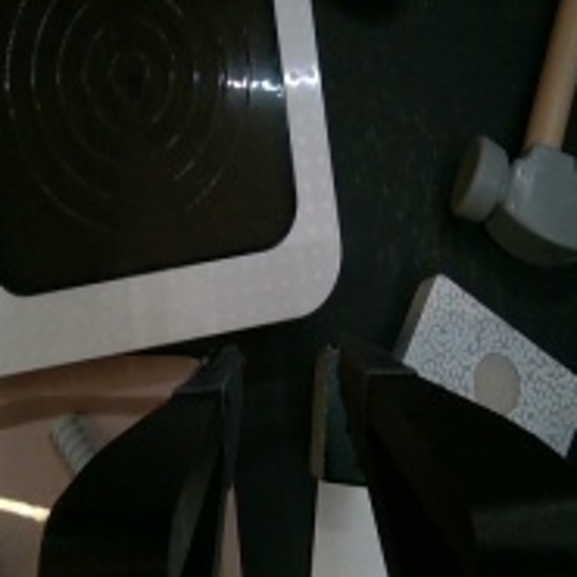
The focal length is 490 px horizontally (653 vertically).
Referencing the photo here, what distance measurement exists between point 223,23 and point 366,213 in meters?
0.095

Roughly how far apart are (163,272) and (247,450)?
7.5 centimetres

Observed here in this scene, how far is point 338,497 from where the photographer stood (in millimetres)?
228

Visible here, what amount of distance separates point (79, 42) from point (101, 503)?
0.611 feet

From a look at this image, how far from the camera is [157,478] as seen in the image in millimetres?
80

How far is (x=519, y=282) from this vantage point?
9.76 inches

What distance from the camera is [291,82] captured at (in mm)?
215

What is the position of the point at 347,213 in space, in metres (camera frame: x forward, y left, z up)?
(0.247, -0.029, 0.028)

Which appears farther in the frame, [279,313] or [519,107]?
[519,107]

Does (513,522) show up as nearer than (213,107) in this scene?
Yes

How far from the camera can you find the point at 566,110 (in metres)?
0.243

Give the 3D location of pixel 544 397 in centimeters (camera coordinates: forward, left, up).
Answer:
(22.2, -11.4, -3.7)

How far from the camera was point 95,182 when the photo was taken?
0.207 m

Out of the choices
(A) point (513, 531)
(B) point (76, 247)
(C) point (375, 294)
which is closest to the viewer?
(A) point (513, 531)

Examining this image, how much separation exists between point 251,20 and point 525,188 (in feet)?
0.449

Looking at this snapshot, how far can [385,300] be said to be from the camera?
242 mm

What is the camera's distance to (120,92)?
21.2 centimetres

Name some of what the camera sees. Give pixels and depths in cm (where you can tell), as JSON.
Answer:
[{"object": "pink tray", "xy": [148, 397]}, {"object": "toy hammer", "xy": [553, 176], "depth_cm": 23.0}]
